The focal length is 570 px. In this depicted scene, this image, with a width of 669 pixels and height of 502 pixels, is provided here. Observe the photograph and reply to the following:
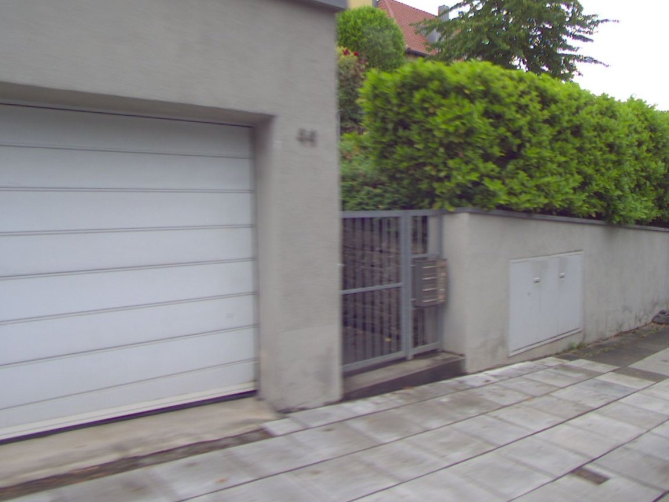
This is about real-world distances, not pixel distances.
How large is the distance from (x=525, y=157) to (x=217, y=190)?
3651mm

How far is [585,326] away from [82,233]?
21.4ft

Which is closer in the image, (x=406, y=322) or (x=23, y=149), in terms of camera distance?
(x=23, y=149)

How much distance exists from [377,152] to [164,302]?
10.00 feet

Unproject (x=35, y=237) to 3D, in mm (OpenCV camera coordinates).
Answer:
(-1914, -82, 3749)

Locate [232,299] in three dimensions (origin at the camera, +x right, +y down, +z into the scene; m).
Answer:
(-0.81, 0.38, 4.64)

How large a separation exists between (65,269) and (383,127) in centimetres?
374

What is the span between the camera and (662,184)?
9716mm

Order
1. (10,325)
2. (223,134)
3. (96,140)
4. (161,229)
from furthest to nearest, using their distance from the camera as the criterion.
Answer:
1. (223,134)
2. (161,229)
3. (96,140)
4. (10,325)

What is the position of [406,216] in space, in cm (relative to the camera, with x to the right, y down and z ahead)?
(87, -39, 685)

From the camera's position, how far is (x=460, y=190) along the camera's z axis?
5845 millimetres

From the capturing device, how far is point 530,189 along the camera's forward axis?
6463 millimetres

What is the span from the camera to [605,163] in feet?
25.2

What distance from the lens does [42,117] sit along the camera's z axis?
3746mm

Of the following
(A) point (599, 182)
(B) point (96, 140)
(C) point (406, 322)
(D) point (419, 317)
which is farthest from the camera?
(A) point (599, 182)

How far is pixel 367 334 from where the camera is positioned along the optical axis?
6.88 metres

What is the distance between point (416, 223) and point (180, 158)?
3.33m

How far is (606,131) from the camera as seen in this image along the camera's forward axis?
7746mm

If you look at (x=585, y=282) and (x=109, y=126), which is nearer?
(x=109, y=126)

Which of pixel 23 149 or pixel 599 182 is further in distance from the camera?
pixel 599 182

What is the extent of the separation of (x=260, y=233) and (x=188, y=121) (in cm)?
99

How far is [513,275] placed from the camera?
6.47 meters

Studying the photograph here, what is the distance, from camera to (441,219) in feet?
19.9
